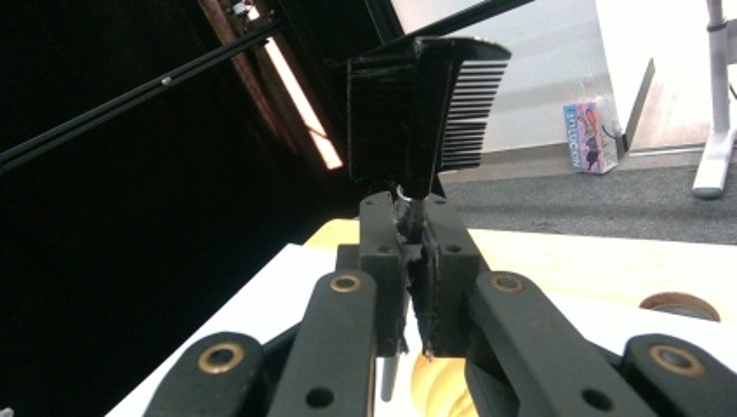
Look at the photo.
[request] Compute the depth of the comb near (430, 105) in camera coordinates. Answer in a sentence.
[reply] The depth of the comb near (430, 105) is 7.6 cm.
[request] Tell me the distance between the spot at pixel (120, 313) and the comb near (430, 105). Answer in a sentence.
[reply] The spot at pixel (120, 313) and the comb near (430, 105) are 128.1 cm apart.
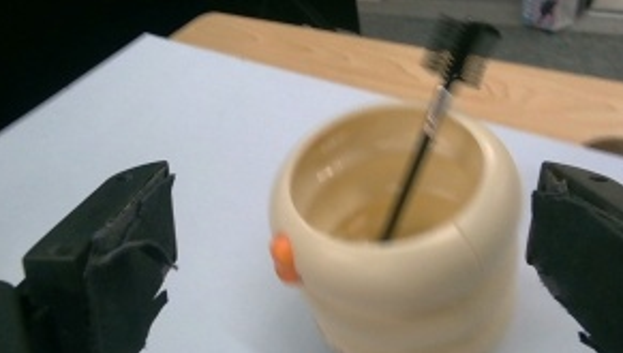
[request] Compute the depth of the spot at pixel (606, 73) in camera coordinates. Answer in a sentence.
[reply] The depth of the spot at pixel (606, 73) is 125.3 cm.
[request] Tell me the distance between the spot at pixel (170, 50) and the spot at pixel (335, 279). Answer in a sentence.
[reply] The spot at pixel (170, 50) and the spot at pixel (335, 279) are 46.2 cm apart.
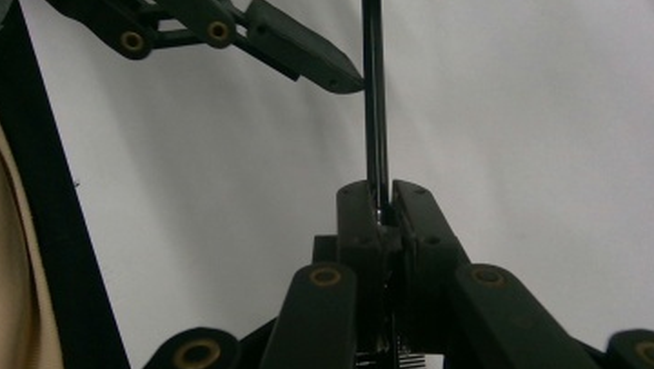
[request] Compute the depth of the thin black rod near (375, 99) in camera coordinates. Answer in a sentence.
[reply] The depth of the thin black rod near (375, 99) is 10.5 cm.
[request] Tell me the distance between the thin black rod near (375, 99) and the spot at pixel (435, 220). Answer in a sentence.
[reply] The thin black rod near (375, 99) and the spot at pixel (435, 220) are 3.7 cm apart.
